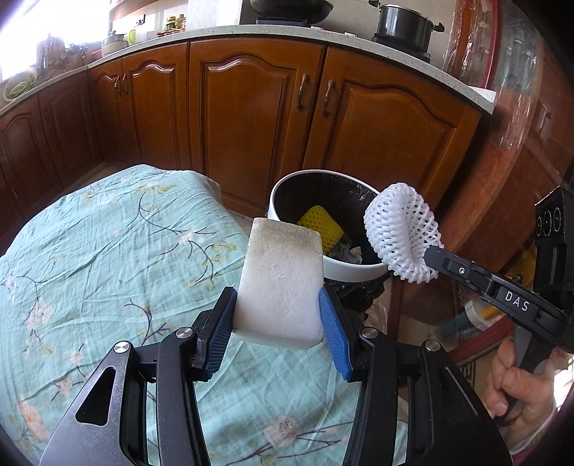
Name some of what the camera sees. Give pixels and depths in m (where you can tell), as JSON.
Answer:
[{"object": "yellow foam net", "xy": [321, 229]}, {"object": "teal floral cloth", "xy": [108, 251], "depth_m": 0.225}, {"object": "white foam block", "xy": [282, 283], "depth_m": 0.121}]

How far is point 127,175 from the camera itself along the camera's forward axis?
43.8 cm

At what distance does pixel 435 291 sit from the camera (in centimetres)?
61.5

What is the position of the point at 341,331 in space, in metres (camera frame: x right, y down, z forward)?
(0.026, 0.038, 0.079)

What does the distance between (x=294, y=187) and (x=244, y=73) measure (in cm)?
46.1

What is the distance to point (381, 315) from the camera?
49.3 centimetres

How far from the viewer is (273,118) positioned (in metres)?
0.601

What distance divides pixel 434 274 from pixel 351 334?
13.8 cm

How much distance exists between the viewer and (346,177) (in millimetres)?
359

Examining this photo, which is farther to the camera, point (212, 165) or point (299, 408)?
point (212, 165)

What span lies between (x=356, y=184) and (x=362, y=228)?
8.1 cm

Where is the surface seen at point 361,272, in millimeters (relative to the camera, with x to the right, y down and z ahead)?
(93, 41, 229)

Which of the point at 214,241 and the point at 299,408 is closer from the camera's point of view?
the point at 299,408

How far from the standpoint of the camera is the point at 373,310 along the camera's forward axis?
0.507 meters

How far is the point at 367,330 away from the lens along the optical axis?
0.251 ft

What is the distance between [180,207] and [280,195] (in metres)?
0.145

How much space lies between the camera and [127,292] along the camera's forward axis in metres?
0.195
